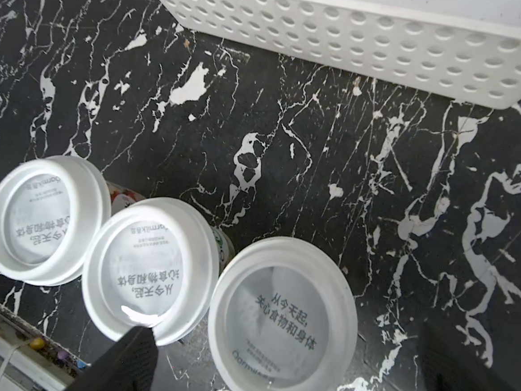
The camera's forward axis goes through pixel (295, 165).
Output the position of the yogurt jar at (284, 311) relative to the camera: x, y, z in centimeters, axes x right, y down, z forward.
(-0.2, 6.5, 14.7)
